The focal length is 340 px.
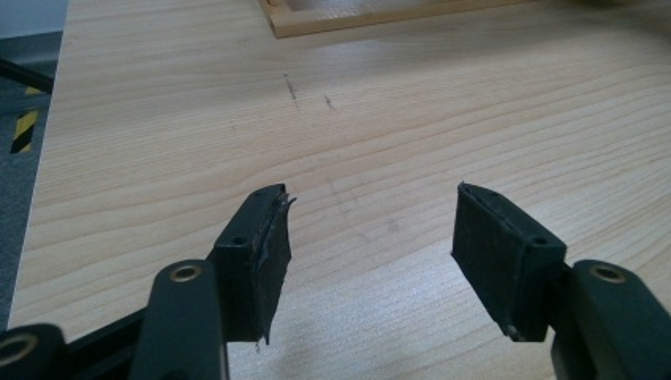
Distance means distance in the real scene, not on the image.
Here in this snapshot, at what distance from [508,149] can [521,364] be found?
0.398 ft

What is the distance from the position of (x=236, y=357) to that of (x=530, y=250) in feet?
0.369

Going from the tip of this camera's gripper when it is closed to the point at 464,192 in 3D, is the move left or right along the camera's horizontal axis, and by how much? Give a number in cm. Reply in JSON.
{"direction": "right", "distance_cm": 2.6}

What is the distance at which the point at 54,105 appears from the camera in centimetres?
21.6

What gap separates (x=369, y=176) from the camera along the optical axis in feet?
0.620

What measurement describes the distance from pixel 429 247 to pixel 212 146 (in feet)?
0.434

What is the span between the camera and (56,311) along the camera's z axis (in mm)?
140

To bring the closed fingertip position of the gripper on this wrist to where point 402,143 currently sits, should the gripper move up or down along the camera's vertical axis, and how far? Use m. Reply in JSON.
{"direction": "up", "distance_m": 0.036}

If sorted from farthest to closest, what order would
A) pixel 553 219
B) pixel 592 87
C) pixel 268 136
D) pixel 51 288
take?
1. pixel 592 87
2. pixel 268 136
3. pixel 553 219
4. pixel 51 288

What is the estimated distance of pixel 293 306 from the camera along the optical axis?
0.145m

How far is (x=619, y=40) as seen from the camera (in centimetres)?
29.0

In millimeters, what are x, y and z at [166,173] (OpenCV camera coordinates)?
(-92, -9, 186)

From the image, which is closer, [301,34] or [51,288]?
[51,288]

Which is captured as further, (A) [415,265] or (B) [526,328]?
(A) [415,265]

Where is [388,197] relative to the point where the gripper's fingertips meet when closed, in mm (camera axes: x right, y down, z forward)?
(18, -4, 67)

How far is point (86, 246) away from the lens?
158 mm

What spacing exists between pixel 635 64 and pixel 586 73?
0.158ft

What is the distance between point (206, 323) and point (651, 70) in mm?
355

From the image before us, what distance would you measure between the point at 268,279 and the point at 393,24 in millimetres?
275

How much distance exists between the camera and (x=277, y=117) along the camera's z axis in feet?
0.708

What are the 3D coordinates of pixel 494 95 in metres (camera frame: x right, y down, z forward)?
(0.110, -0.065, 0.237)

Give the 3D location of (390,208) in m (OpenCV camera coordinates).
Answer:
(0.028, 0.009, 0.177)

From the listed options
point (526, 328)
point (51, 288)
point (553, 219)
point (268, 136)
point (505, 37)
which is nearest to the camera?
point (526, 328)

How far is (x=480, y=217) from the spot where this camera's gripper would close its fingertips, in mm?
38

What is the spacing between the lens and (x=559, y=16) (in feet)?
1.026

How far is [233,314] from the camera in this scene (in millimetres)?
75
